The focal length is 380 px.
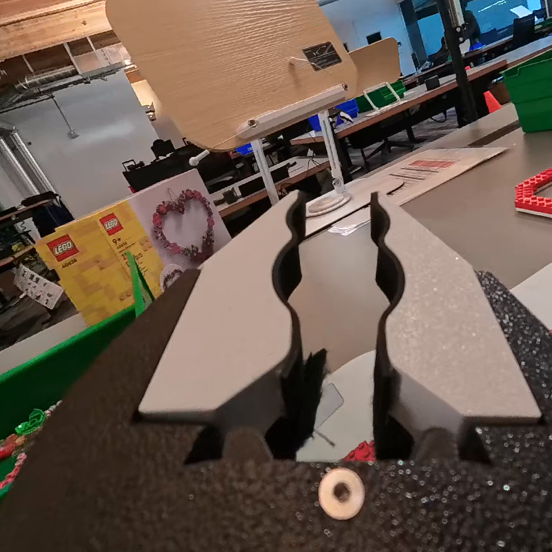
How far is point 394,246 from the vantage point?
99 mm

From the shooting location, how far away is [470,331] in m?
0.07

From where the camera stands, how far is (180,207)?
1.723 feet

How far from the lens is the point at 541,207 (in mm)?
292

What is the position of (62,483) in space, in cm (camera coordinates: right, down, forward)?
(-2.9, 2.9, 6.4)

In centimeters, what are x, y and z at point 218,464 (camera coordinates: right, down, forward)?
(-0.7, 2.6, 5.8)

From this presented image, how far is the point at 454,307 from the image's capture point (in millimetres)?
79

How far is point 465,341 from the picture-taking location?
72 millimetres

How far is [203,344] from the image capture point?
8.0 cm

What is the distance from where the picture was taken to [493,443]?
2.27 inches

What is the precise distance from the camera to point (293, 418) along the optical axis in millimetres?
222

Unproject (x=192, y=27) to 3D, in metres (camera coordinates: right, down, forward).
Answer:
(-0.105, -0.332, 0.487)
